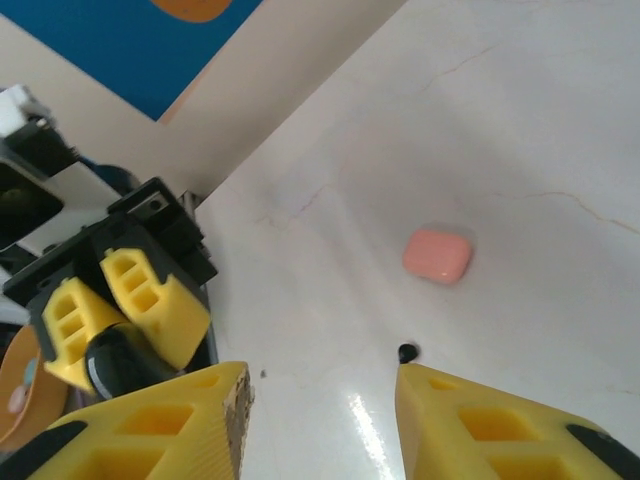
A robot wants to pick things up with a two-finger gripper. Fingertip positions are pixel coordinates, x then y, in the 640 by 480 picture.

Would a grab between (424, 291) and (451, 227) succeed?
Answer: Yes

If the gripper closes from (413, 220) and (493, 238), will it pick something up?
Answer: No

